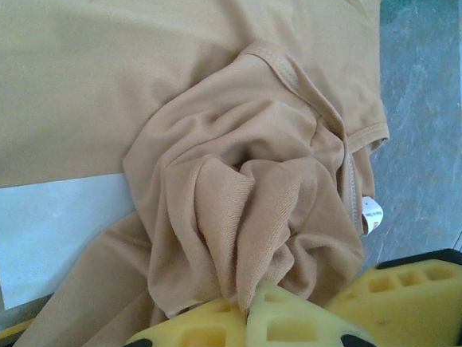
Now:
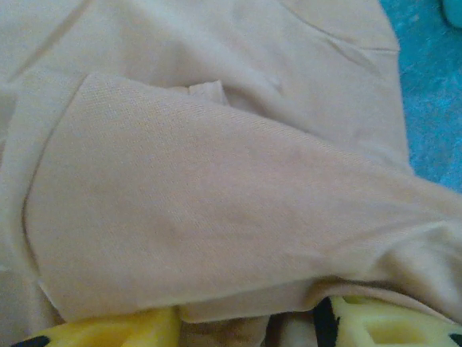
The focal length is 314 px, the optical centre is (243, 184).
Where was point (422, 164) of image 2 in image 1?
[388, 87]
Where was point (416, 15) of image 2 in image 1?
out of view
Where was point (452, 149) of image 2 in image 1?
[409, 75]
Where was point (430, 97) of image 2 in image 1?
[398, 27]
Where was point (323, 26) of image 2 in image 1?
out of view
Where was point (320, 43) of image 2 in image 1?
out of view
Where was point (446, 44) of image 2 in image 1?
out of view
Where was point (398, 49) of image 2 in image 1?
out of view
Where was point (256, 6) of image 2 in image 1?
out of view
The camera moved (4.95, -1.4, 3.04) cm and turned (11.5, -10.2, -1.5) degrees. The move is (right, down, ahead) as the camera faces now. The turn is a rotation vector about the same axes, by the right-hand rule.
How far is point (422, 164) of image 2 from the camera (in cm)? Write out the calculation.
Same point in image 1: (388, 87)
Lens distortion: small
With the camera's turn undone = (388, 87) rotated by (-11.5, 10.2, 1.5) degrees = (457, 151)
Shift in x = 457 - 422 = 35 px
Pixels from centre = 457 - 243 = 214 px
Depth = (focal length × move right - pixels from centre × move ahead) / shift = (314 × 4.95 - 214 × 3.04) / 35 = (1554.3 - 650.56) / 35 = 903.74 / 35 = 25.8 cm
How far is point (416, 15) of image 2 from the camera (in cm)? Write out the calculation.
Same point in image 1: out of view, so can't triangulate
Depth by eye ≈ 26.7 cm
